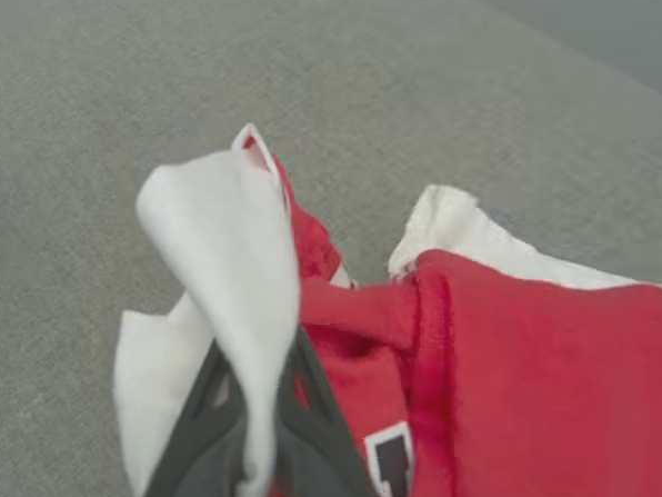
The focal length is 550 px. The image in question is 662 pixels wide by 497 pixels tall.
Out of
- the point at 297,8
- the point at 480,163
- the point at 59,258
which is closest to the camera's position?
the point at 59,258

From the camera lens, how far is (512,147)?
0.273 meters

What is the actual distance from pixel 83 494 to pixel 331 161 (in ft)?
0.586

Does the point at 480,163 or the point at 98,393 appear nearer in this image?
the point at 98,393

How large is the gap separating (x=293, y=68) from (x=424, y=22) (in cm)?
8.4

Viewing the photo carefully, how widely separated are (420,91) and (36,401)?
0.771 feet

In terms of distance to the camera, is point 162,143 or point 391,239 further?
point 162,143

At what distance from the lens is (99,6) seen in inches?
13.77

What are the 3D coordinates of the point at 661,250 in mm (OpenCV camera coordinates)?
(131, 2, 242)

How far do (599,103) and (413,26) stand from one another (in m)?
0.106

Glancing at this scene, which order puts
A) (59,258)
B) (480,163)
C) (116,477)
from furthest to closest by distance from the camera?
(480,163) → (59,258) → (116,477)

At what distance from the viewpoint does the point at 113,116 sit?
0.288 m

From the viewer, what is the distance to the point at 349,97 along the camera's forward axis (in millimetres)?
291

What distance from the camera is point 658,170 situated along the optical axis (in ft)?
0.885

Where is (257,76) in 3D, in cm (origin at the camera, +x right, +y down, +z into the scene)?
(-4.1, -9.4, 30.2)

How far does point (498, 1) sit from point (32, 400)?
589 millimetres

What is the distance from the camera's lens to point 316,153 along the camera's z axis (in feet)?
0.877

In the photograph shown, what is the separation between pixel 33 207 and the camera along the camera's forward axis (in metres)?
0.255

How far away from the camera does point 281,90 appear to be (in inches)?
11.60

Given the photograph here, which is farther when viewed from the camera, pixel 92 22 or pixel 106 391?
pixel 92 22

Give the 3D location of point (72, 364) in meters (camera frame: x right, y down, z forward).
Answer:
(-0.107, 0.048, 0.210)

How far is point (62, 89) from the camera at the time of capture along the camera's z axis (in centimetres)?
30.3

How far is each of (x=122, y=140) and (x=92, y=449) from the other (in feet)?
0.523
